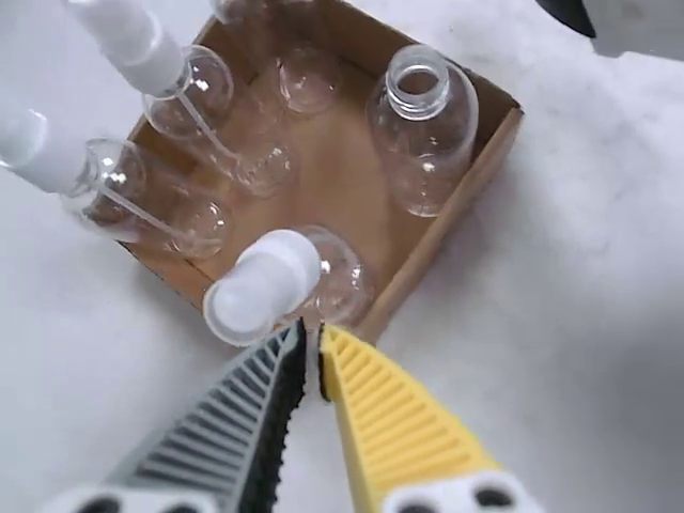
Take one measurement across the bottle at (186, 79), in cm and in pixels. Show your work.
Real span: about 3.7 cm
Opposite edges: (147, 117), (214, 53)
Span in the image = sqrt((214 - 147)^2 + (117 - 53)^2) = 93 px
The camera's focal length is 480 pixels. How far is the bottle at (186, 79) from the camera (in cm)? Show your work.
Distance = focal length * real span / span in the image = 480 * 3.7 / 93 = 19.1 cm
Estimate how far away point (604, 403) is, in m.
0.223
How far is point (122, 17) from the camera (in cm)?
14.8
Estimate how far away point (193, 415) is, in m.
0.094
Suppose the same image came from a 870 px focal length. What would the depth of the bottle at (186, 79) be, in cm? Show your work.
Distance = focal length * real span / span in the image = 870 * 3.7 / 93 = 34.6 cm
